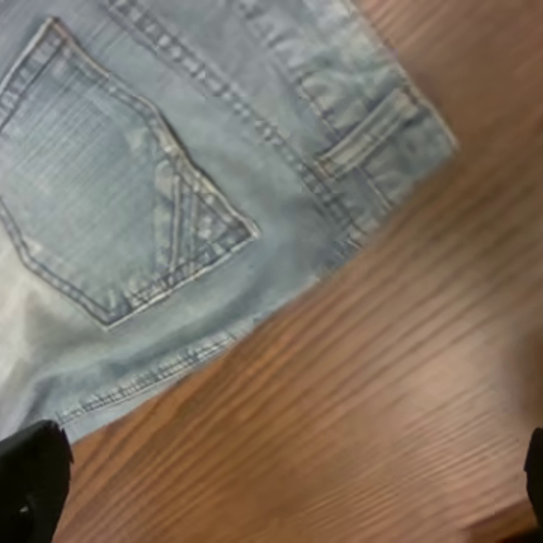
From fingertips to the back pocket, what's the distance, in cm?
20.4 cm.
